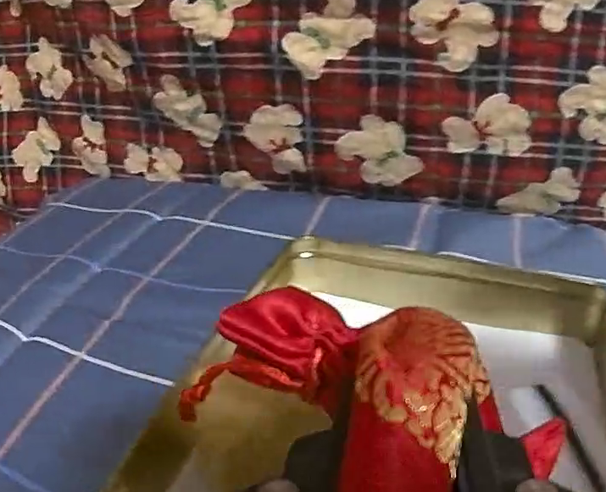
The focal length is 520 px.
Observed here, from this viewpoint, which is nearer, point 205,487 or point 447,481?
point 447,481

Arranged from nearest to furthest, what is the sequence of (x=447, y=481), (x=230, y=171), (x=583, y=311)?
(x=447, y=481) → (x=583, y=311) → (x=230, y=171)

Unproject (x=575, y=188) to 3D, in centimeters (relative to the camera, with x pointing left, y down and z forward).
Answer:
(-24.8, -5.5, 42.8)

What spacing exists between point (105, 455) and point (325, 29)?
1.155 feet

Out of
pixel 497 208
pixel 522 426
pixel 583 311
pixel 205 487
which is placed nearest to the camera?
pixel 522 426

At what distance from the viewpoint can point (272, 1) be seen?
405 mm

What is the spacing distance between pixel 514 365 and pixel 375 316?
0.089 metres

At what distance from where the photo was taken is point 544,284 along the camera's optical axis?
27.9cm

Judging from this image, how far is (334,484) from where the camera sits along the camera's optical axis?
0.078 metres

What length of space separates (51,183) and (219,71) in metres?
0.295

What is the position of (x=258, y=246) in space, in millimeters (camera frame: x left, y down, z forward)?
(35, 1, 412)

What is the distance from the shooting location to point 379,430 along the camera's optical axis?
0.078 metres

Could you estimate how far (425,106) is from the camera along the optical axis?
0.420 metres

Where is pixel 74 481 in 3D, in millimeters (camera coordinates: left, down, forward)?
(114, 108, 212)

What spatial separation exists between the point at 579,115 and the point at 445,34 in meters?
0.136

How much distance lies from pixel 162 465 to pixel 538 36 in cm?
39.5

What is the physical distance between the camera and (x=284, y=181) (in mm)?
510

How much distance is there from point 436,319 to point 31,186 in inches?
24.95

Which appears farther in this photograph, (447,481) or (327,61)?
(327,61)

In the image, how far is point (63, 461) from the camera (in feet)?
0.730

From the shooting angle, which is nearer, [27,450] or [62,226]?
[27,450]

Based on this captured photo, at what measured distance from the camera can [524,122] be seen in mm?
404

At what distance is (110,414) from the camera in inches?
9.96
